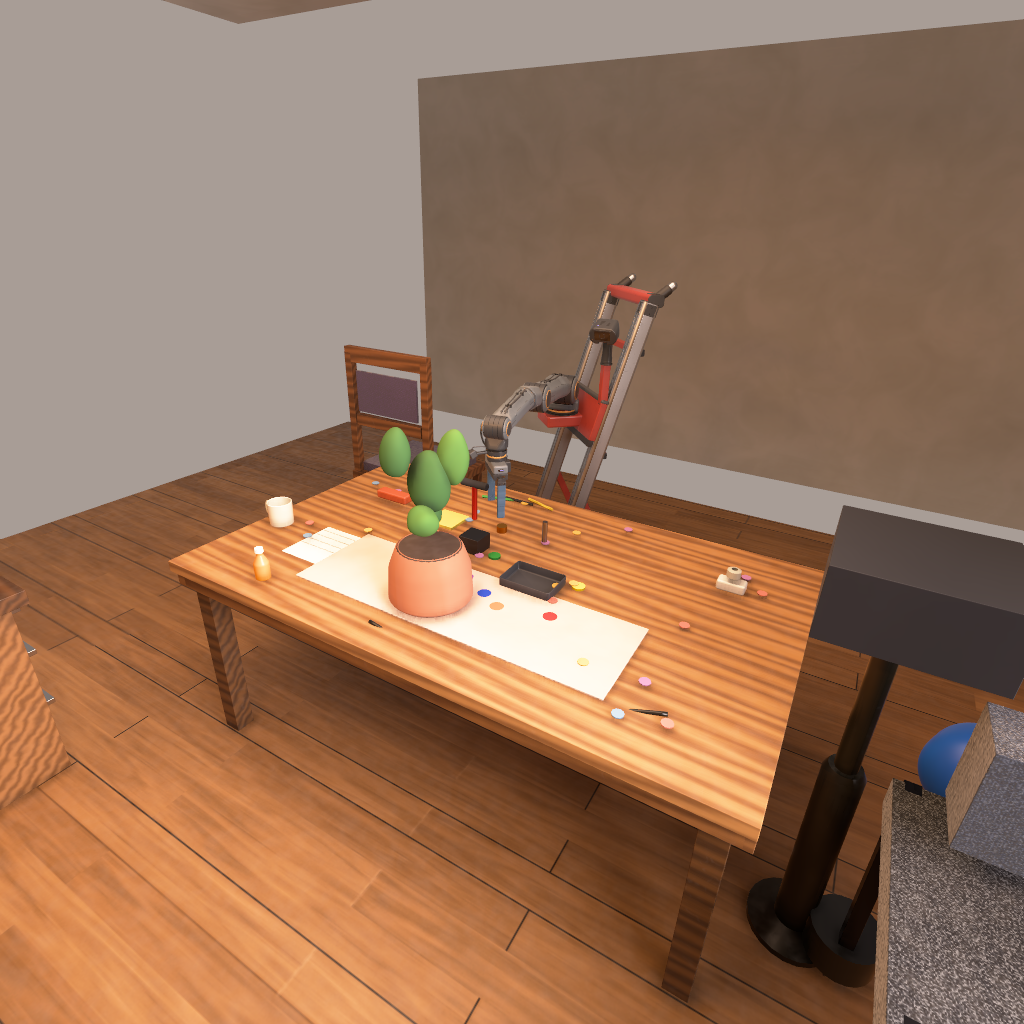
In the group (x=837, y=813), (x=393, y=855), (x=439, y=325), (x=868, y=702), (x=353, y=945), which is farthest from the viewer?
(x=439, y=325)

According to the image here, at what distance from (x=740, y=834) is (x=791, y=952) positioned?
0.767 m

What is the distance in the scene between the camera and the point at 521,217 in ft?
16.806

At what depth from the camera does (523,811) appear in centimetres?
206.3

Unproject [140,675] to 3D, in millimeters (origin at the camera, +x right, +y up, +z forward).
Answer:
(-1588, -699, 2613)

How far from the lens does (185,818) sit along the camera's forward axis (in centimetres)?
200.5

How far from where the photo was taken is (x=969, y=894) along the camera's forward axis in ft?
3.699

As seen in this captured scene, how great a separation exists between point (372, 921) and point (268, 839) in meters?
0.453

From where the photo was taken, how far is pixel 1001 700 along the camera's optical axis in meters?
2.617

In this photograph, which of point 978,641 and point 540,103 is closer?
point 978,641

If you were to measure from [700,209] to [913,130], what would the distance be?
4.240 ft

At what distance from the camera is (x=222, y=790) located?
82.89 inches

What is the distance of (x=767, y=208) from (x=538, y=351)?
209.2cm

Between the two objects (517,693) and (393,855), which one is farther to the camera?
(393,855)

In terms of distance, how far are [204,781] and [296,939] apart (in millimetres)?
704

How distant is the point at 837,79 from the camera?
12.392 ft

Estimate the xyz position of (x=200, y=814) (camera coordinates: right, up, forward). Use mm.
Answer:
(-1029, -999, 2019)

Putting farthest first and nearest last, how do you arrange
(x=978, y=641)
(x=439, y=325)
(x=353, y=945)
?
(x=439, y=325) > (x=353, y=945) > (x=978, y=641)

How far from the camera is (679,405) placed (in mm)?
5014

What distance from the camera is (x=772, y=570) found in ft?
6.871

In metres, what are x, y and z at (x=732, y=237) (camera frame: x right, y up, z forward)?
(1.579, 1.966, 4.380)

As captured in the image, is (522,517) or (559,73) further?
(559,73)

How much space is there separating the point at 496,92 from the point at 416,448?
319.2 cm
